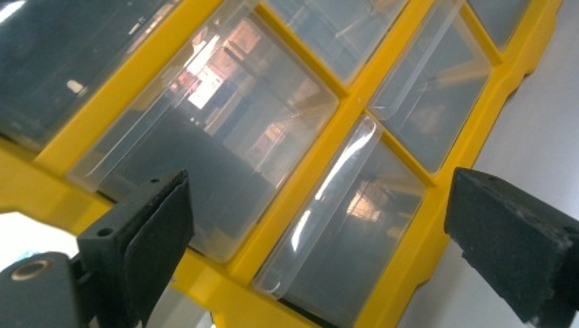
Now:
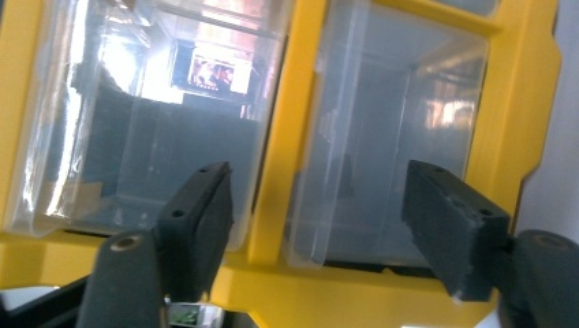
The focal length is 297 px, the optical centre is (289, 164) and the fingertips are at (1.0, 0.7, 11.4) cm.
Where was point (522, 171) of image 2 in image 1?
[419, 280]
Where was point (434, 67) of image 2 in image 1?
[388, 187]
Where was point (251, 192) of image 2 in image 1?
[250, 224]
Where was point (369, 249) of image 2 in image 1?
[320, 304]
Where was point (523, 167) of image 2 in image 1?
[421, 277]
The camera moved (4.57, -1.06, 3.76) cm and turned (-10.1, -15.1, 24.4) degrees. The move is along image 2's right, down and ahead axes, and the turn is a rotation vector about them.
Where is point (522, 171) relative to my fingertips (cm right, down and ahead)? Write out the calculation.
In image 1: (419, 280)
Lens distortion: small
Corrected for the turn = (419, 280) rotated by (10.1, 15.1, -24.4) degrees = (551, 150)
Shift in x = 551 - 522 = 29 px
Pixels from centre = 551 - 289 = 262 px
Depth = (focal length * move right - pixels from centre * move ahead) / shift = (297 * 4.57 - 262 * 3.76) / 29 = (1357.29 - 985.12) / 29 = 372.17 / 29 = 12.8 cm
Right of the camera = (x - centre x) * depth / focal length = (522 - 289) * 12.8 / 297 = 10.0 cm
Down from the camera = (y - centre y) * depth / focal length = (171 - 164) * 12.8 / 297 = 0.3 cm
From the fingertips = (right, down, depth) - fingertips = (10.0, 0.3, 12.8) - (1.0, 0.7, 11.4) = (9.0, -0.4, 1.4) cm
Would closing now pinch that exact spot? no
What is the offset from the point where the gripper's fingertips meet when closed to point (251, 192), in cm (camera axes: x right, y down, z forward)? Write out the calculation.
In image 1: (250, 224)
Lens distortion: small
Corrected for the turn = (250, 224) rotated by (10.1, 15.1, -24.4) degrees = (344, 166)
Shift in x = 344 - 251 = 93 px
Pixels from centre = 344 - 289 = 55 px
Depth = (focal length * move right - pixels from centre * move ahead) / shift = (297 * 4.57 - 55 * 3.76) / 93 = (1357.29 - 206.8) / 93 = 1150.49 / 93 = 12.4 cm
Right of the camera = (x - centre x) * depth / focal length = (251 - 289) * 12.4 / 297 = -1.6 cm
Down from the camera = (y - centre y) * depth / focal length = (192 - 164) * 12.4 / 297 = 1.2 cm
From the fingertips = (right, down, depth) - fingertips = (-1.6, 1.2, 12.4) - (1.0, 0.7, 11.4) = (-2.6, 0.5, 1.0) cm
Would closing now pinch that exact spot? maybe
